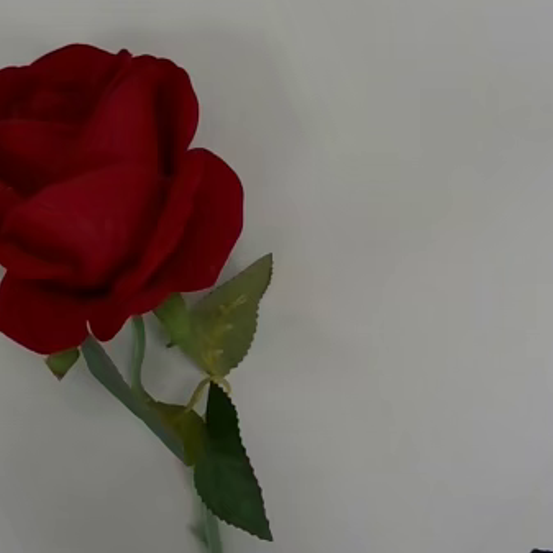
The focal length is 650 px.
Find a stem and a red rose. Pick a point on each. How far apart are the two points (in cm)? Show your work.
Stem: pixel (212, 542), depth: about 27.5 cm
Red rose: pixel (87, 189), depth: about 16.0 cm
Gap across the image: about 14.3 cm
Depth gap = 27.5 - 16.0 = 11.5 cm
Distance = sqrt(gap across the image^2 + depth gap^2) = sqrt(14.3^2 + 11.5^2) = 18.4 cm
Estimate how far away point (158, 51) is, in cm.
21.8
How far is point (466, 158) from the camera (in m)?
0.243
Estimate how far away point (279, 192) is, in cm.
23.7
